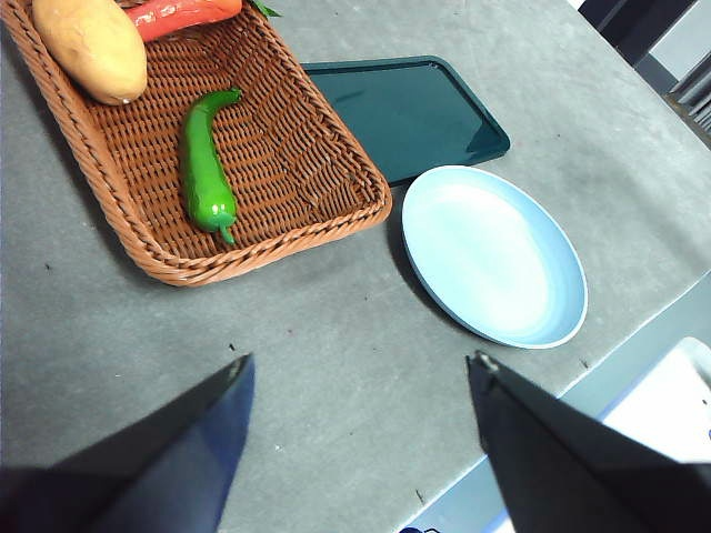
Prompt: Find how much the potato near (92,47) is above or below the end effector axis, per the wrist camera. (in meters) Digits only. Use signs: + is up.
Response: 0.091

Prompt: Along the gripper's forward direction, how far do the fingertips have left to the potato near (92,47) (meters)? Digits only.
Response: 0.251

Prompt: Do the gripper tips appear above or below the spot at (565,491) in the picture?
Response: above

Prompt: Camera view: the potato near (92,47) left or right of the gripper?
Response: left

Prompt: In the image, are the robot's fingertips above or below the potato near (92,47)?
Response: below

